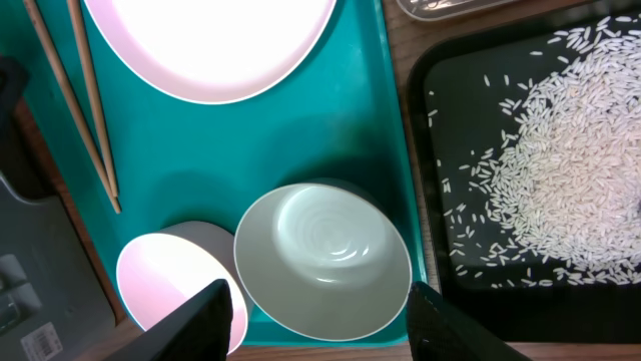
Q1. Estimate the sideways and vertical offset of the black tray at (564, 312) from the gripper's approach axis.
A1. 172 mm to the right, 107 mm down

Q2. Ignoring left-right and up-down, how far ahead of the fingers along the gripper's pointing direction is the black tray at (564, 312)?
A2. approximately 96 mm

